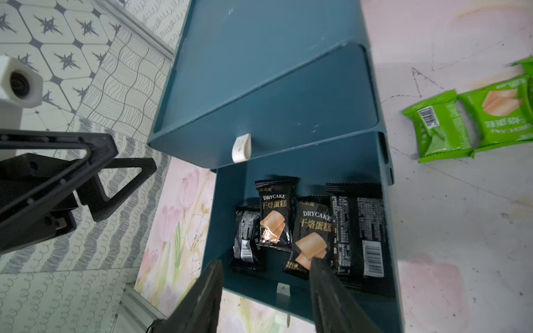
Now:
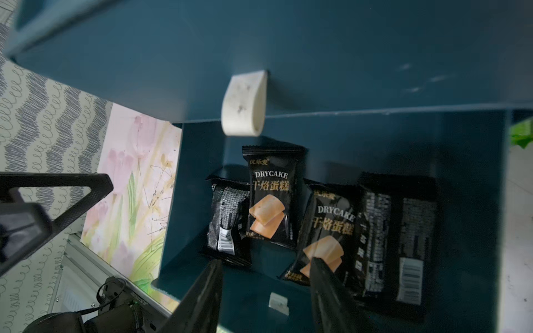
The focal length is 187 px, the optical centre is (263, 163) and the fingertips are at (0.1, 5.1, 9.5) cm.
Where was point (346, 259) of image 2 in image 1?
[329, 250]
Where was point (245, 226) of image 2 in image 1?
[259, 237]
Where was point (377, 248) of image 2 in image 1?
[342, 233]
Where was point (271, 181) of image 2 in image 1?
[274, 201]
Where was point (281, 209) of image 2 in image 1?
[282, 220]
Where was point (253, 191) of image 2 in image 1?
[262, 209]
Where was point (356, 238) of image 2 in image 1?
[333, 232]
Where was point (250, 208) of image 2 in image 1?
[261, 221]
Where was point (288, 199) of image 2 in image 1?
[286, 213]
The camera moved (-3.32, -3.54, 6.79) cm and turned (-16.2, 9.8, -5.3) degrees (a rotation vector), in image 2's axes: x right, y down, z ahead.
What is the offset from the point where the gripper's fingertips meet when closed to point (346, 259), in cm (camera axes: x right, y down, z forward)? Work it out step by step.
Match in image 1: (329, 250)
Lens distortion: small
Corrected for the turn = (329, 250) rotated by (16.2, -9.8, 5.3) degrees = (286, 193)
Parallax in y = 193 - 259 = -66 px
Pixels from centre = 193 - 163 = 30 px
Depth = (focal length * move down - pixels from centre * move ahead) / parallax = (187 * (-3.54) - 30 * 6.79) / (-66) = (-661.98 - 203.7) / (-66) = -865.68 / (-66) = 13.1 cm
Right of the camera ~ 5.8 cm
Down from the camera ~ 6.3 cm
From the fingertips = (right, down, depth) - fingertips = (5.8, 6.3, 13.1) - (0.1, 5.1, 9.5) = (5.7, 1.2, 3.6) cm
Would the fingertips close on that exact spot? no
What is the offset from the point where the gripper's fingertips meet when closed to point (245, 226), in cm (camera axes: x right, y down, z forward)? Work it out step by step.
Match in image 1: (259, 237)
Lens distortion: small
Corrected for the turn = (259, 237) rotated by (16.2, -9.8, 5.3) degrees = (224, 179)
Parallax in y = 179 - 226 = -47 px
Pixels from centre = 179 - 163 = 16 px
Depth = (focal length * move down - pixels from centre * move ahead) / parallax = (187 * (-3.54) - 16 * 6.79) / (-47) = (-661.98 - 108.64) / (-47) = -770.62 / (-47) = 16.4 cm
Right of the camera ~ -1.6 cm
Down from the camera ~ 5.2 cm
From the fingertips = (right, down, depth) - fingertips = (-1.6, 5.2, 16.4) - (0.1, 5.1, 9.5) = (-1.7, 0.1, 6.9) cm
Would the fingertips close on that exact spot? no
